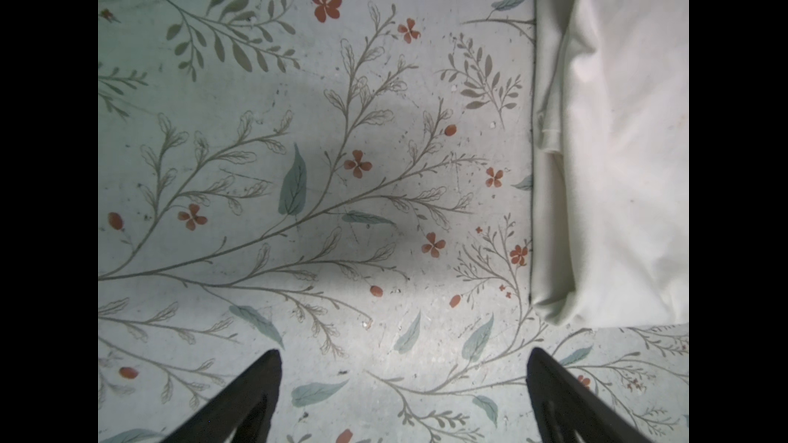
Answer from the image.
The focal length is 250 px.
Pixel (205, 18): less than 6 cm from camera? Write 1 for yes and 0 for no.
0
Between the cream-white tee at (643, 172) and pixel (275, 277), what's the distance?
23.8 cm
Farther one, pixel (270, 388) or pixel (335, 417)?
Pixel (335, 417)
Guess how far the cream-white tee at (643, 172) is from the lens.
15.8 cm
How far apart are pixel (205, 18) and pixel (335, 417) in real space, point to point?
21.0 cm
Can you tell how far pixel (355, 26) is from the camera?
13.5 cm
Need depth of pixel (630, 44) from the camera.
15.2 cm
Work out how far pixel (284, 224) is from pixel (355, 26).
10.7 cm
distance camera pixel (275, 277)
13.8 cm
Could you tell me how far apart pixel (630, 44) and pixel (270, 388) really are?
26.0 cm
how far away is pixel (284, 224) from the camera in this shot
13.7 cm
